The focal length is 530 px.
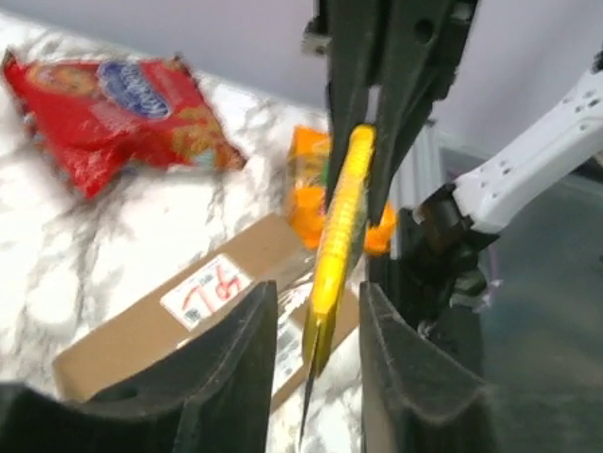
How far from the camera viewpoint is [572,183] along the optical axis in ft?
3.01

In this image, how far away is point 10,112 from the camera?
65.1 centimetres

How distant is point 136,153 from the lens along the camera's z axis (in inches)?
24.70

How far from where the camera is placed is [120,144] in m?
0.59

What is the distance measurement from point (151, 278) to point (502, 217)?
0.39 meters

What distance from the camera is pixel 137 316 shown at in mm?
456

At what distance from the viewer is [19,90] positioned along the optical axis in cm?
59.8

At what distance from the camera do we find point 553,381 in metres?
0.66

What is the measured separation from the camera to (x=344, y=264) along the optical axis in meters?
0.15

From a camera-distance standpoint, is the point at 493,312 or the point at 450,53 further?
the point at 493,312

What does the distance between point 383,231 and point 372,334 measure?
54.9 centimetres

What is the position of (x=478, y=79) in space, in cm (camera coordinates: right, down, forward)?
(27.9, -23.0, 80.6)

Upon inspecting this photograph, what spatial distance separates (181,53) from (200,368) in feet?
2.61

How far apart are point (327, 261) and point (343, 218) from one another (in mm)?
23

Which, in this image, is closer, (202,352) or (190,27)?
(202,352)

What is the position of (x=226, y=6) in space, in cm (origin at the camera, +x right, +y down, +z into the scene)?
(-10.5, -31.0, 74.7)

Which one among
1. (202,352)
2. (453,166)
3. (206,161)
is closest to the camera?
(202,352)

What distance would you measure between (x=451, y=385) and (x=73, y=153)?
57.1 centimetres

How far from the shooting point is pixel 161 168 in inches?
25.27

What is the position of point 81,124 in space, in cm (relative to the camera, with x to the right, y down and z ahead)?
(-23.5, -10.9, 57.9)

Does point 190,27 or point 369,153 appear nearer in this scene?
point 369,153

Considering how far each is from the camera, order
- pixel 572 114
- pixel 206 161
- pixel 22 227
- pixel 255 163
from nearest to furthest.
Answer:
pixel 572 114, pixel 22 227, pixel 206 161, pixel 255 163

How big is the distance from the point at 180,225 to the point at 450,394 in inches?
23.07
